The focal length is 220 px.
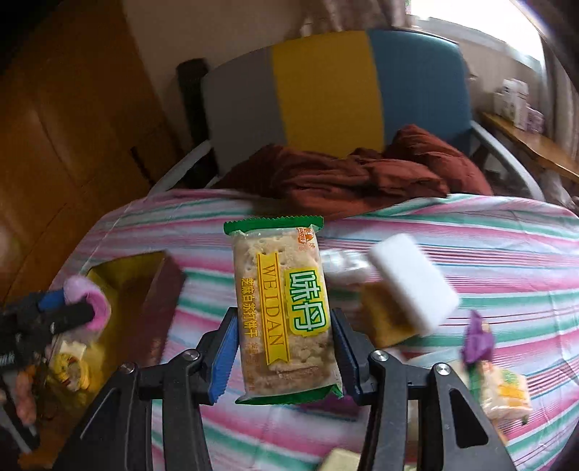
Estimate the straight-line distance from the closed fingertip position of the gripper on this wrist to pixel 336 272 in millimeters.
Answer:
106

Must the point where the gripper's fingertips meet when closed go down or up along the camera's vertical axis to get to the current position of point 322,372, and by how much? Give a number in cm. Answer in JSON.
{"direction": "down", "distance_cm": 2.2}

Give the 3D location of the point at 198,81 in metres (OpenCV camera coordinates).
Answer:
(-0.430, -0.866, 0.813)

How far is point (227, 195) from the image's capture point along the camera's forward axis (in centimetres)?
43.0

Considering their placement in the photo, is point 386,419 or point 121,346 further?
point 121,346

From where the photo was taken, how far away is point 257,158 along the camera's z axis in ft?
1.320

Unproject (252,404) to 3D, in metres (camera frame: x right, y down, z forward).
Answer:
(-0.016, 0.079, 0.097)

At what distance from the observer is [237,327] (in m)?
0.109

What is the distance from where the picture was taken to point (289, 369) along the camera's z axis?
0.098m

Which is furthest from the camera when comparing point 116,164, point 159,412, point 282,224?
point 116,164

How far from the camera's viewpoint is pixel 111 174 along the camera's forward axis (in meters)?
0.853

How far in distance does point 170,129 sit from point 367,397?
1631mm

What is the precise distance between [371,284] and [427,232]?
14.6 cm

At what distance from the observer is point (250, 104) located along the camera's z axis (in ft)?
2.491

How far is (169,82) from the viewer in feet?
3.075

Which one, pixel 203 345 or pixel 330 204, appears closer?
pixel 203 345

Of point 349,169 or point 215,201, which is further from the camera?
point 215,201

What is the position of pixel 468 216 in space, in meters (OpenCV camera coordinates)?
(0.285, -0.057, 0.254)

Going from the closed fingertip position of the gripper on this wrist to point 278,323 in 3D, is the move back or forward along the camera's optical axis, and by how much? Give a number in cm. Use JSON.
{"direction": "back", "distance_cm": 2.3}

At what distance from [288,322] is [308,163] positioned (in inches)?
10.56

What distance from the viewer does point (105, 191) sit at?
84.1cm

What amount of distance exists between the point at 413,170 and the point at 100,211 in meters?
1.251

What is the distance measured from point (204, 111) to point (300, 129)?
0.528 metres

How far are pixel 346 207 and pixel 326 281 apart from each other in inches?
4.36

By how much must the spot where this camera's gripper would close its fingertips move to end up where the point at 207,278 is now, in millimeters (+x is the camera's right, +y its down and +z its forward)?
(-108, -1, 170)

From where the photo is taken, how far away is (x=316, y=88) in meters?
0.641

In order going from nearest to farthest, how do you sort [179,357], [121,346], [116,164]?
[179,357]
[121,346]
[116,164]
